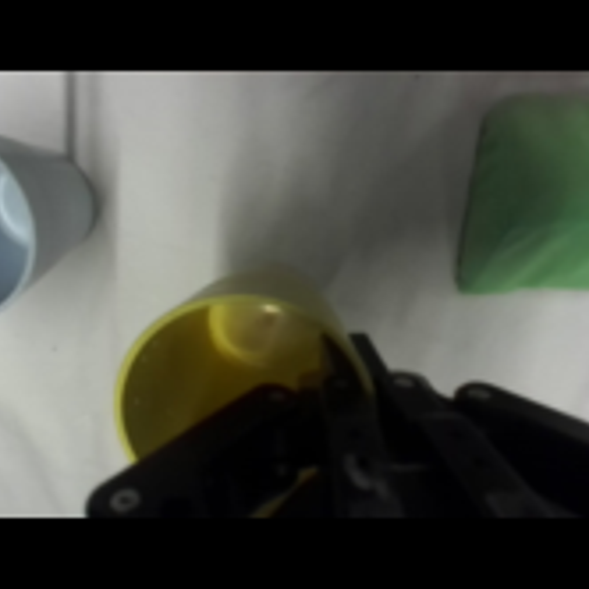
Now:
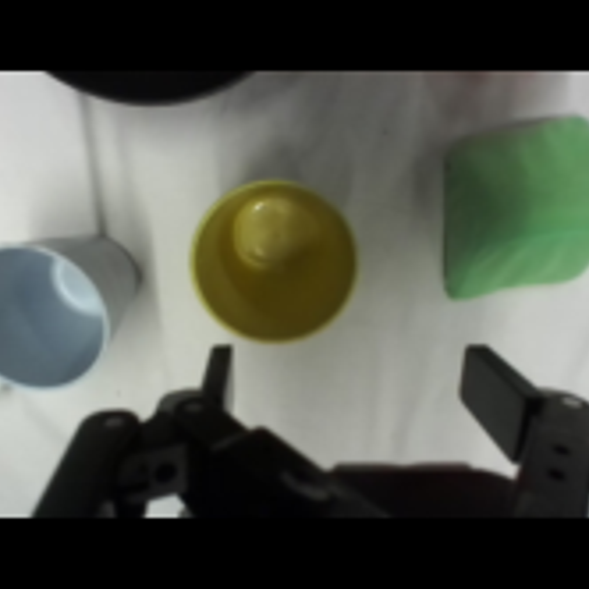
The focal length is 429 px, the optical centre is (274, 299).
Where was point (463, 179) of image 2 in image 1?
[502, 143]
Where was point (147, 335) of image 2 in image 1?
[96, 283]
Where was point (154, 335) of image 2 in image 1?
[105, 284]
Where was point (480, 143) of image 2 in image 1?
[529, 105]
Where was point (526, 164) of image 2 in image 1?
[582, 136]
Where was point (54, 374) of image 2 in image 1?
out of view
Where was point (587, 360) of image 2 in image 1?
out of view
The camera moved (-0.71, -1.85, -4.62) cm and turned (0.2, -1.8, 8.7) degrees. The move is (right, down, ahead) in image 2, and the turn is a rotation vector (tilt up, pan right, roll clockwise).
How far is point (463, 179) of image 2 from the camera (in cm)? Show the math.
In image 1: (502, 143)
Lens distortion: small
Corrected for the turn = (502, 143) rotated by (-0.2, 1.8, -8.7) degrees = (492, 108)
Parallax in y = 108 − 179 = -71 px
Pixels from centre = 108 − 299 = -191 px
Depth = (focal length × move down − pixels from centre × move ahead) ÷ parallax = (429 × (-1.85) − (-191) × (-4.62)) ÷ (-71) = (-793.65 − 882.42) ÷ (-71) = -1676.07 ÷ (-71) = 23.6 cm
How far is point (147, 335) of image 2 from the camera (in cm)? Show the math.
In image 1: (96, 283)
Lens distortion: small
Corrected for the turn = (96, 283) rotated by (-0.2, 1.8, -8.7) degrees = (111, 310)
Parallax in x = 111 − 147 = -36 px
Pixels from centre = 111 − 274 = -163 px
Depth = (focal length × move right − pixels from centre × move ahead) ÷ parallax = (429 × (-0.71) − (-163) × (-4.62)) ÷ (-36) = (-304.59 − 753.06) ÷ (-36) = -1057.65 ÷ (-36) = 29.4 cm
